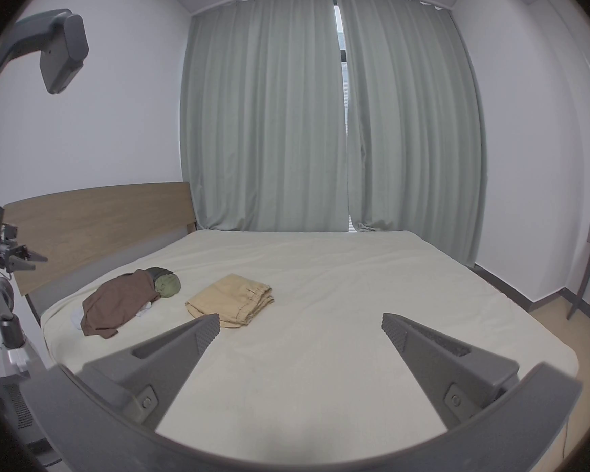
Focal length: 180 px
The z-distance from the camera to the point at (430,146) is 1118 mm.
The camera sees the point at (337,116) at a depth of 1182 mm.
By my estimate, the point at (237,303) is 515 mm from the camera.
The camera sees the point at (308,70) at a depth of 1088 mm.
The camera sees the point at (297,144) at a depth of 1292 mm.
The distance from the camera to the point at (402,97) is 1025 mm.
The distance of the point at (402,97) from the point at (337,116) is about 586 mm.
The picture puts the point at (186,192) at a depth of 1442 mm.
